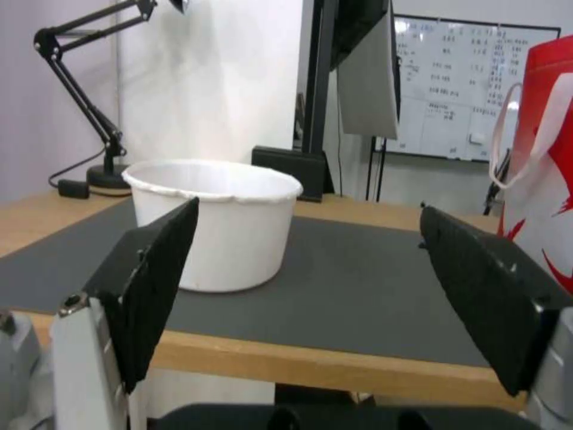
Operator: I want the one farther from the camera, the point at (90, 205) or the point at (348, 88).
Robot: the point at (348, 88)
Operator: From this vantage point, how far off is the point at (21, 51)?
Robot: 81.8 centimeters
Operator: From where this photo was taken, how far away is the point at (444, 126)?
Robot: 279.4 centimeters
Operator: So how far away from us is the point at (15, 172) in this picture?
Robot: 87.3 centimeters
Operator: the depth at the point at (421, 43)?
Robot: 263.3 centimeters
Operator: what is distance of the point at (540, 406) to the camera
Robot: 7.5 centimeters
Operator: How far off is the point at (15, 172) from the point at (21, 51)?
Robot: 26.9 centimeters
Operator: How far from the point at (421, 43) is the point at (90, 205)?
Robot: 286.9 centimeters
